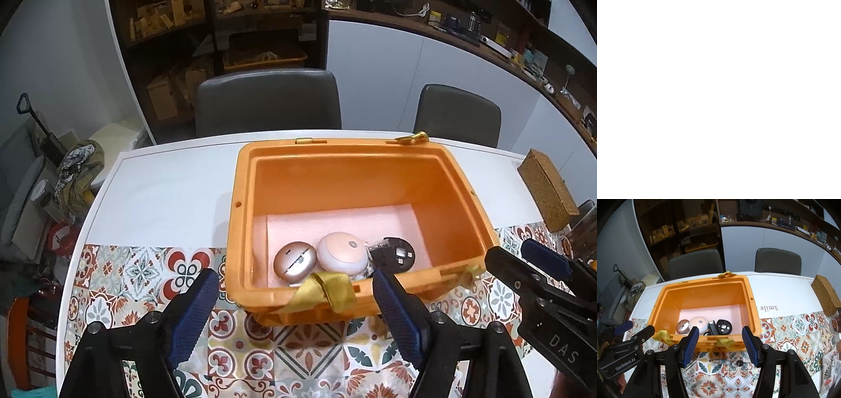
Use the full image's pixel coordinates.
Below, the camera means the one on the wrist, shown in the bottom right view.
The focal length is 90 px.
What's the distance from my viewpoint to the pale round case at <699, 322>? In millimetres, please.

297 mm

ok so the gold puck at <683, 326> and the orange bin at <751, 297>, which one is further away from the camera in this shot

the gold puck

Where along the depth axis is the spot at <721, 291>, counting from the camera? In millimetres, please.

307 mm

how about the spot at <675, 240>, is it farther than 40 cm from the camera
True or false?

true

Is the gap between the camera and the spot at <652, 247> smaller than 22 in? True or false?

false

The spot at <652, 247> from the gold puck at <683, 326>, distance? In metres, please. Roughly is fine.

1.10 m

